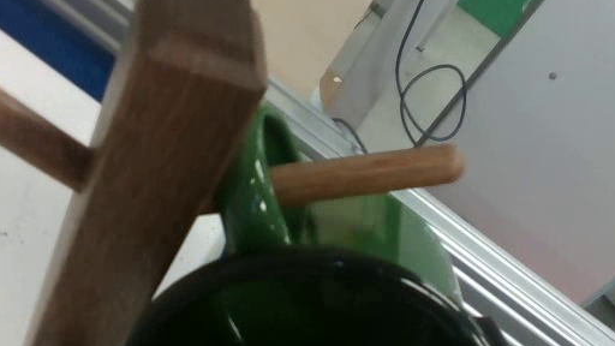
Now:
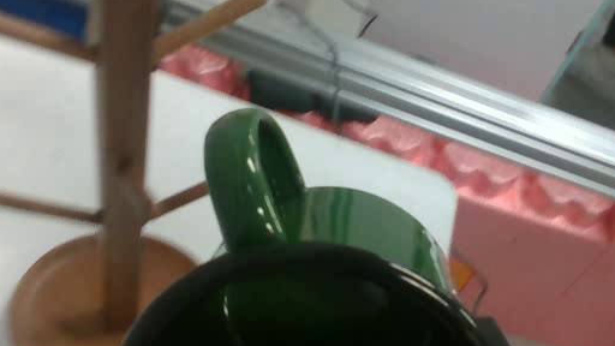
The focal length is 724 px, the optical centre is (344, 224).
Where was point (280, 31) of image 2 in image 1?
[330, 150]
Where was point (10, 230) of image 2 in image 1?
out of view
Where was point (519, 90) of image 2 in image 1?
[565, 288]
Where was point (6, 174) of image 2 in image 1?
out of view
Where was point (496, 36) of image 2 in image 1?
[559, 223]
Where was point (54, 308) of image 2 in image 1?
out of view
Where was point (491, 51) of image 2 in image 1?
[548, 237]
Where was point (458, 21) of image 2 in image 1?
[522, 194]
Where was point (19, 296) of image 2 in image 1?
out of view
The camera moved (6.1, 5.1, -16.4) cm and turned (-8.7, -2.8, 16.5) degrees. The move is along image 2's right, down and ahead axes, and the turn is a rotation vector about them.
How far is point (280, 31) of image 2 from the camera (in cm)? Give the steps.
Match in image 1: (330, 150)
Lens distortion: small
Corrected for the turn = (330, 150) rotated by (8.7, 2.8, -16.5) degrees = (328, 40)
Parallax in x = 328 − 280 = 48 px
Pixels from centre = 328 − 344 = -16 px
Depth = (focal length × move right − pixels from centre × move ahead) / parallax = (724 × 6.1 − (-16) × (-16.4)) / 48 = (4416.4 − 262.4) / 48 = 4154 / 48 = 86.5 cm
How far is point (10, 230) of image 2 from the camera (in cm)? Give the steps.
Match in image 1: out of view, so can't triangulate
Depth by eye ≈ 56.8 cm
